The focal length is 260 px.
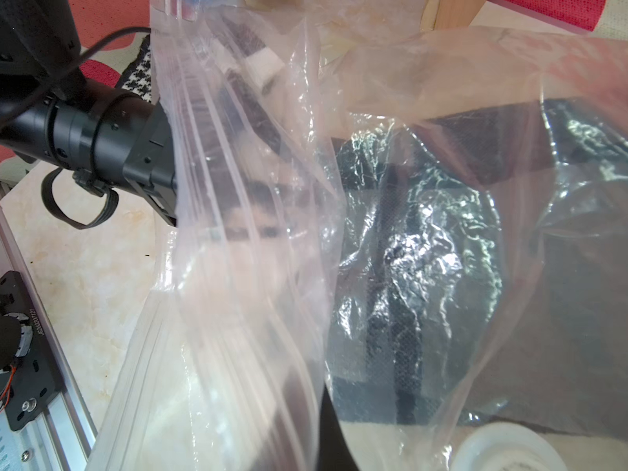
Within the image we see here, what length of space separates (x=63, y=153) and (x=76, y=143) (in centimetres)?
1.4

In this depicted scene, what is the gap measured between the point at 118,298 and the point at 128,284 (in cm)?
2.1

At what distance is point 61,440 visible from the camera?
11.73 inches

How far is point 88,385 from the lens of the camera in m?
0.31

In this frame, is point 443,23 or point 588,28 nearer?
point 443,23

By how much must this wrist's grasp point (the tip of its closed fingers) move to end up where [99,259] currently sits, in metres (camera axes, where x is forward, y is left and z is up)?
(0.260, 0.299, 0.017)

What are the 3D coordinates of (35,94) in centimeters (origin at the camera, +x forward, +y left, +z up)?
(12.3, 14.0, 6.6)

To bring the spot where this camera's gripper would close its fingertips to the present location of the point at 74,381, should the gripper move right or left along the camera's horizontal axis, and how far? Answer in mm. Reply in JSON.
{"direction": "left", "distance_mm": 294}

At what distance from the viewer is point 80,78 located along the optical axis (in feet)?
0.45

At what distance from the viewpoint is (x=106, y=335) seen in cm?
32.4

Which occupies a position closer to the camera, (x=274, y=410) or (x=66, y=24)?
(x=274, y=410)

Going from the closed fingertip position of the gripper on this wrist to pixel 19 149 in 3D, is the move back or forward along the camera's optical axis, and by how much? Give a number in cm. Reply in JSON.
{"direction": "forward", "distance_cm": 5.5}

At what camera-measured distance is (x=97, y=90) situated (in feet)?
0.48

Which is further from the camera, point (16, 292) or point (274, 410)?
point (16, 292)

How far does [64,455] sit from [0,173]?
0.47 m

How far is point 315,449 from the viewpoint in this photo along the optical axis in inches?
2.66

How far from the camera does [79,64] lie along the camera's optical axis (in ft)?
0.42

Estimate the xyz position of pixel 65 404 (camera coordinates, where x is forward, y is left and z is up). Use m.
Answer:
(0.308, 0.304, -0.193)

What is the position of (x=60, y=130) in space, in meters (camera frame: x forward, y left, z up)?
(0.143, 0.147, 0.057)

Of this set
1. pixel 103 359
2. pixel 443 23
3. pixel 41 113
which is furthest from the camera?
pixel 103 359

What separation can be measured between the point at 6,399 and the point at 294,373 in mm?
447

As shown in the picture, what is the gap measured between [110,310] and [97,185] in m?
0.24

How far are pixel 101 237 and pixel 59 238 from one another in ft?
0.25

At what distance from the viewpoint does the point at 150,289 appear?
32.9 centimetres

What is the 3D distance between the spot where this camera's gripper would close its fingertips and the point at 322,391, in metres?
0.02

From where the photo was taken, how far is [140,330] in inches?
11.92

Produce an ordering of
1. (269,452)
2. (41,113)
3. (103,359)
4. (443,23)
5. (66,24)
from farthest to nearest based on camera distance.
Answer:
(103,359), (443,23), (41,113), (66,24), (269,452)
